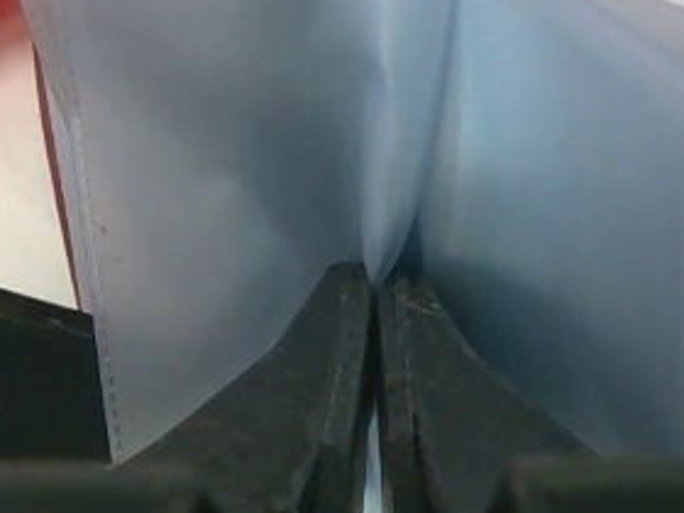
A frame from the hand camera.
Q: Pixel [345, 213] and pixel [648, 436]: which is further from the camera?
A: Pixel [345, 213].
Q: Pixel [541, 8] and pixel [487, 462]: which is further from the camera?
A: Pixel [541, 8].
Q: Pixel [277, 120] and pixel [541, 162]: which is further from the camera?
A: Pixel [277, 120].
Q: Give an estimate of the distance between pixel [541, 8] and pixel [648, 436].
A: 0.048 m.
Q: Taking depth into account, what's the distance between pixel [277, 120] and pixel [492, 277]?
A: 0.035 m.
